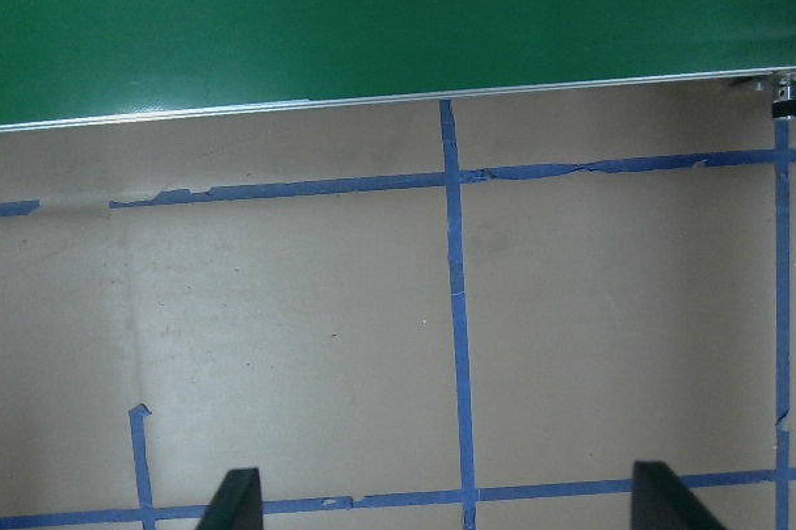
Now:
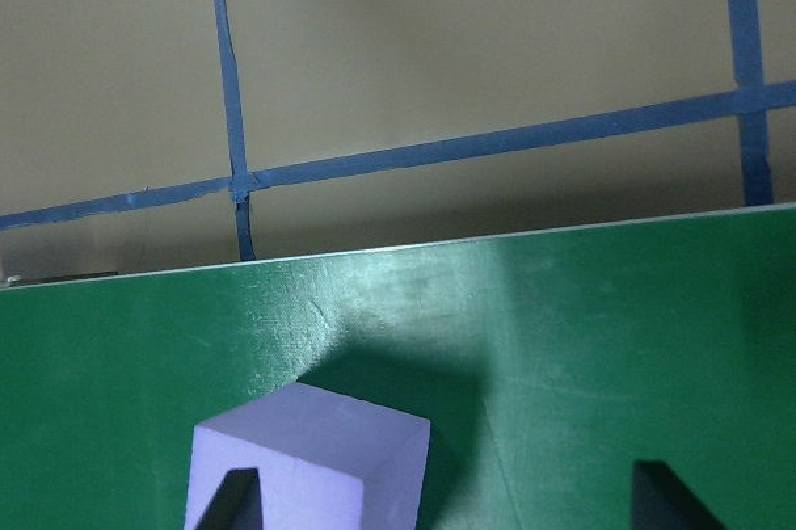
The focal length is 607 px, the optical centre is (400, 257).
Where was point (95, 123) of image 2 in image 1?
out of view
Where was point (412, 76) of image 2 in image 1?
out of view
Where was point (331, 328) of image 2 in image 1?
out of view
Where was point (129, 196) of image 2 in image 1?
out of view
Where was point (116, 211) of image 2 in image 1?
out of view
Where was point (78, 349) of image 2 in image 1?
out of view
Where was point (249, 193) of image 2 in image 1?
out of view
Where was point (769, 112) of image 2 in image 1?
out of view
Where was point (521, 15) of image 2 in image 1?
out of view
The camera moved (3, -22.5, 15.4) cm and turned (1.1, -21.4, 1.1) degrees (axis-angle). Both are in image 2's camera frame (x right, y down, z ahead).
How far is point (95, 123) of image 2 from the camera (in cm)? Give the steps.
Same point in image 1: out of view, so can't triangulate
Depth by eye: about 36.1 cm
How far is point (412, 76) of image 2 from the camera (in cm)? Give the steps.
Same point in image 1: out of view, so can't triangulate
Depth by eye: about 28.5 cm
